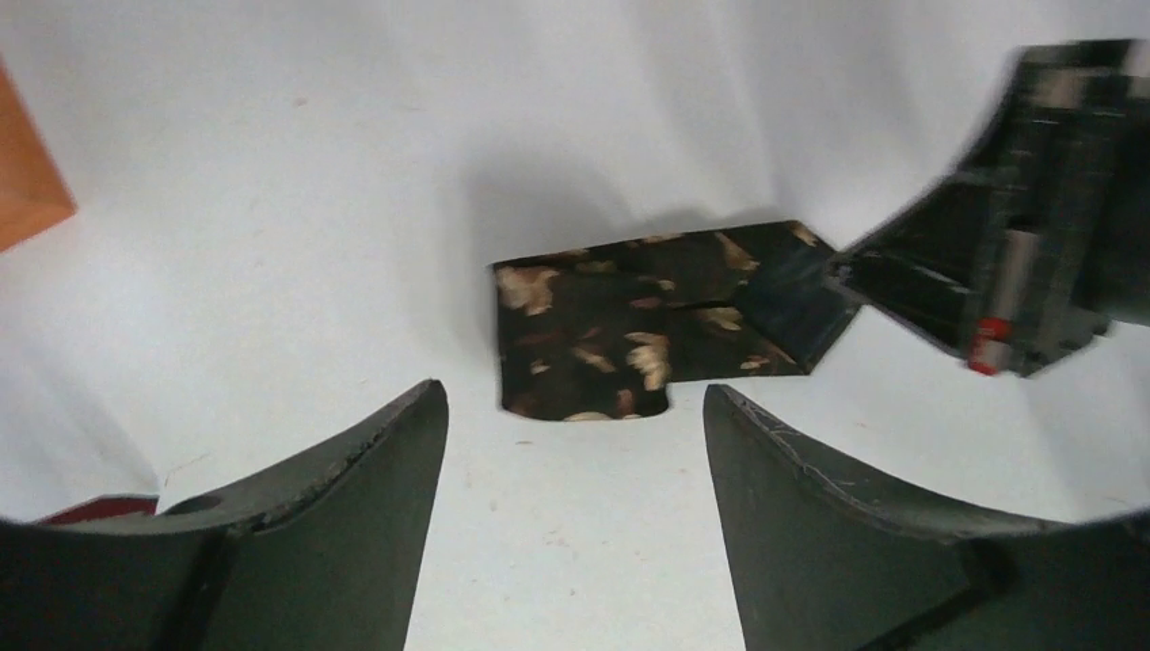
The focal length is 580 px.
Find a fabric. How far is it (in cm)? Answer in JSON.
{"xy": [632, 315], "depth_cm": 25.4}
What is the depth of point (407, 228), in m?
0.303
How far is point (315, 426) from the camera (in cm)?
30.8
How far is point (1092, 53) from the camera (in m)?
0.155
